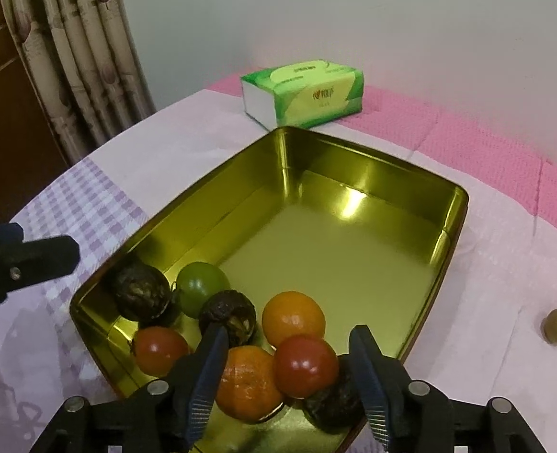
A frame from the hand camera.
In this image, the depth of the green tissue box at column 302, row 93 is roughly 32cm.
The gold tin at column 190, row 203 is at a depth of 22cm.
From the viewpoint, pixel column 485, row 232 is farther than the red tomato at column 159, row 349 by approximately 6cm.
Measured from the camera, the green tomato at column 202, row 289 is 17cm away.
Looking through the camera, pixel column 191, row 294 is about 17cm away.
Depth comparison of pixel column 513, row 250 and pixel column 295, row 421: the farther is pixel column 513, row 250.
